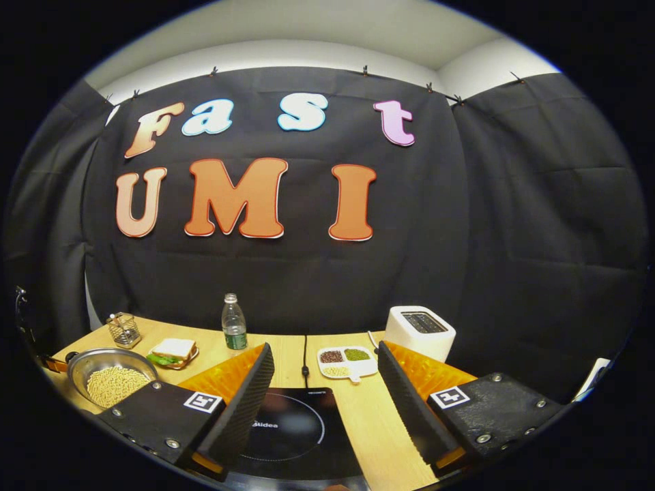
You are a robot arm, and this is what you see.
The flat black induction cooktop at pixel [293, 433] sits 25 centimetres from the camera.
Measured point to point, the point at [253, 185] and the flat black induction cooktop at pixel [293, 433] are 77 centimetres apart.
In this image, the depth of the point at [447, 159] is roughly 79 centimetres.
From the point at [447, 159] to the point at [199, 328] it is 126 centimetres.
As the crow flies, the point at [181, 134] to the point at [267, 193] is 49 centimetres.
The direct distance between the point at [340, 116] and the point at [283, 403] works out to 101 centimetres.
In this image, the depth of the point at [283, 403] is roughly 34 centimetres.
